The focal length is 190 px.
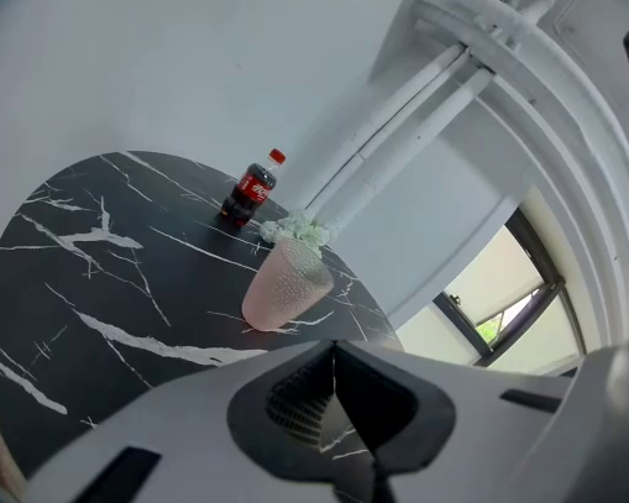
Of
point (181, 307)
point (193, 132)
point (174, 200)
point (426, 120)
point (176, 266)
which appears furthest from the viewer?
point (426, 120)

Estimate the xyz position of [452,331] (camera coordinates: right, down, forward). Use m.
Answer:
(1.039, 0.617, 1.139)

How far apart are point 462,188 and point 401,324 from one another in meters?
0.831

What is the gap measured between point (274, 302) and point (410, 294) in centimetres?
97.2

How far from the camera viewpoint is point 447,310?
1.131m

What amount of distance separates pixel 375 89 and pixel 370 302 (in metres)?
1.126

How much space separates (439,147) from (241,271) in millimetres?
1097

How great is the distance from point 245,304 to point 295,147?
3.182ft

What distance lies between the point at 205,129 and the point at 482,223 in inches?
52.07

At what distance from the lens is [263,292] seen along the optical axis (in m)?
0.187

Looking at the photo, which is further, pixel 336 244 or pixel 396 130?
pixel 336 244

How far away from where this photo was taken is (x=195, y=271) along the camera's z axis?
0.676 feet

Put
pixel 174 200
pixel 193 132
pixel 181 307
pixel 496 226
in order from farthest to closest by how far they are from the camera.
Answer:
pixel 496 226 > pixel 193 132 > pixel 174 200 > pixel 181 307

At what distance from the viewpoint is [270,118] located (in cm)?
67.7

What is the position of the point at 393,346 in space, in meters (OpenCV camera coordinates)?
(0.207, 0.255, 0.439)

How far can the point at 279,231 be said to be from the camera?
371 mm

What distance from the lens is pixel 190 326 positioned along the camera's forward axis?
0.154 m

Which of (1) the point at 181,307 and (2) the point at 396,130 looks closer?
(1) the point at 181,307

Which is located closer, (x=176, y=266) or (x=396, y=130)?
(x=176, y=266)

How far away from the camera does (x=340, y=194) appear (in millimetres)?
798

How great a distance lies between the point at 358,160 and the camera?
74.6 centimetres

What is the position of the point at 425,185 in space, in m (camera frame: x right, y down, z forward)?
(0.573, -0.342, 0.843)

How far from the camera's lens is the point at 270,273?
0.183m
